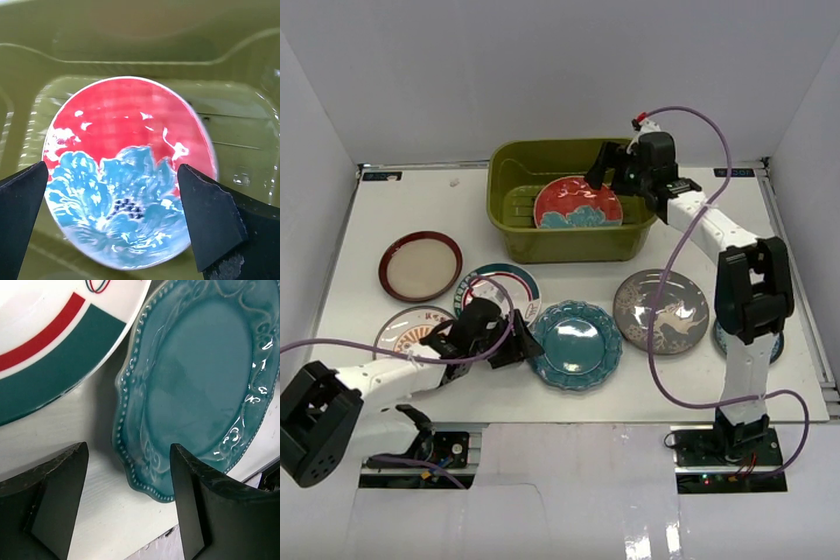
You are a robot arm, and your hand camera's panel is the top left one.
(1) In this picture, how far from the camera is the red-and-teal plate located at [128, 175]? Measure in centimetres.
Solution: Its depth is about 21.5 cm.
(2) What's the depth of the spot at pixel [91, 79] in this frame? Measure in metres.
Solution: Around 0.332 m.
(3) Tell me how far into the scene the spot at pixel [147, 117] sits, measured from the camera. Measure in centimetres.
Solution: Around 21.7 cm.
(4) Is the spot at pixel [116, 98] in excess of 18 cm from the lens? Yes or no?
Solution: Yes
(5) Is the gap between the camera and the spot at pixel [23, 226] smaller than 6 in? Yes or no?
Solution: Yes
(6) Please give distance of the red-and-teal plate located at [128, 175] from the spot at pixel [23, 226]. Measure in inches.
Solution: That's roughly 4.6 in.
